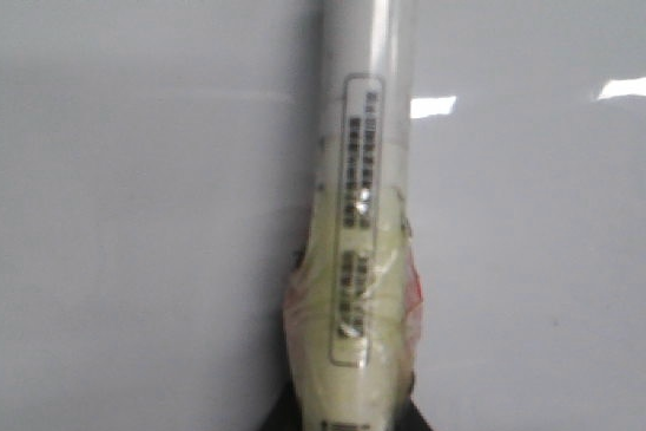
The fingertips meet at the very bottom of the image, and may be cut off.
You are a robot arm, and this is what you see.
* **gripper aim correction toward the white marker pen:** right by 0 centimeters; up by 4 centimeters
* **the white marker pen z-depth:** 9 centimeters
